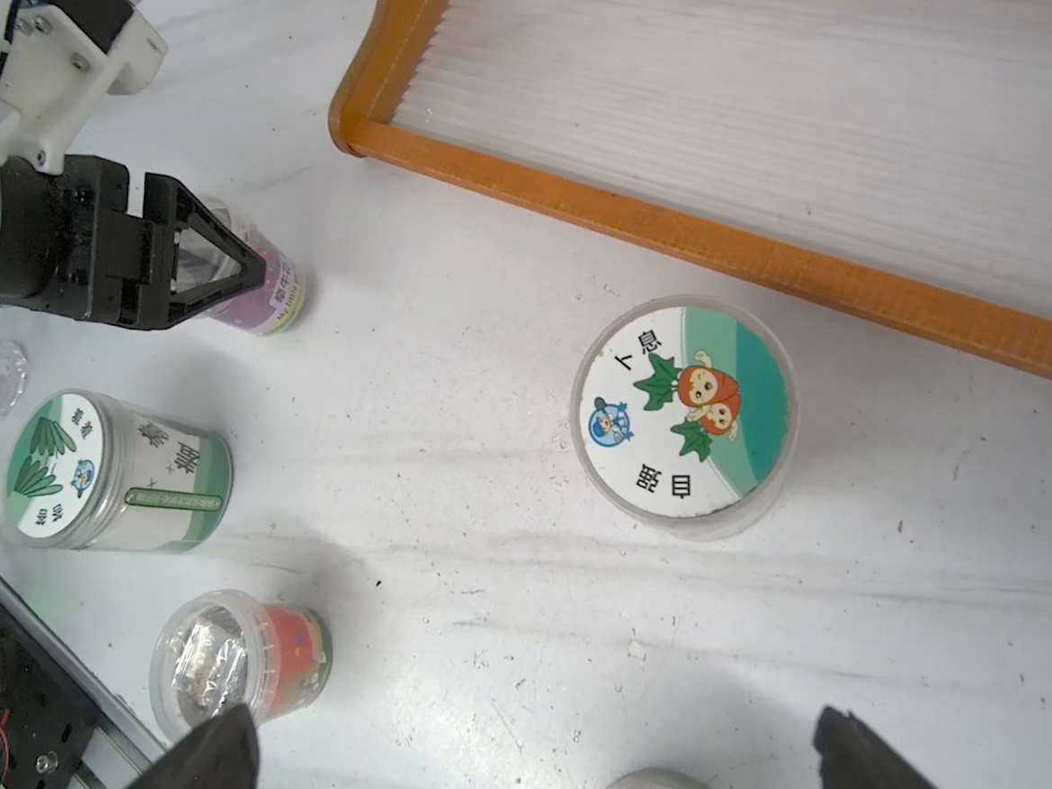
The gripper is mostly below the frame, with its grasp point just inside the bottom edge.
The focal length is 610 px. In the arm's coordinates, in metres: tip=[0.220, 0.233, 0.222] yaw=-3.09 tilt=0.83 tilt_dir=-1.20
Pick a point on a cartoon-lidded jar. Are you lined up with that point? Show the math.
Cartoon-lidded jar: at (684, 391)
Where the gripper would land if lowered straight down: (678, 660)
Error right in the picture: about 0.018 m
Error up in the picture: about 0.092 m
Picture right, in the arm's axes = (cos(yaw), sin(yaw)) = (cos(-3.09), sin(-3.09)) = (-0.999, -0.052)
Picture up, in the arm's axes = (-sin(yaw), cos(yaw)) = (0.052, -0.999)
Move = error right * picture right + error up * picture up = 0.018 * (-0.999, -0.052) + 0.092 * (0.052, -0.999) = (-0.013, -0.093) m
Goal = tip + move = (0.220, 0.233) + (-0.013, -0.093) = (0.207, 0.140) m
Distance to move = sqrt((-0.013)^2 + (-0.093)^2) = 0.094 m
Lined up (within 0.02 m)? 0.094 >= 0.02, so no
